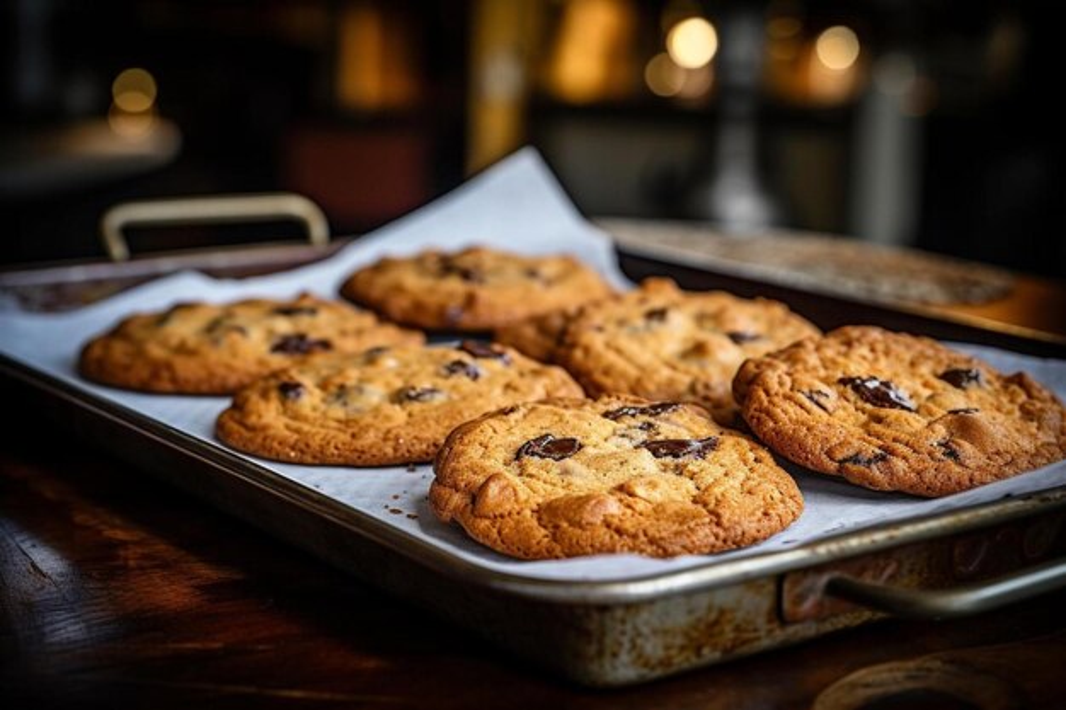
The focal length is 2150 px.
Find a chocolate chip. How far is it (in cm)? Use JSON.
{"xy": [682, 446], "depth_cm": 53.6}
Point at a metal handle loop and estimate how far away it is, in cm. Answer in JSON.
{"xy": [210, 215], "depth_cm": 83.2}
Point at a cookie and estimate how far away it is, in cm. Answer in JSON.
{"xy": [610, 482], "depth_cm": 51.8}
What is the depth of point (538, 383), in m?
0.629
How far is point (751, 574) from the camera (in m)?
0.463
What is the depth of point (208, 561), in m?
0.533
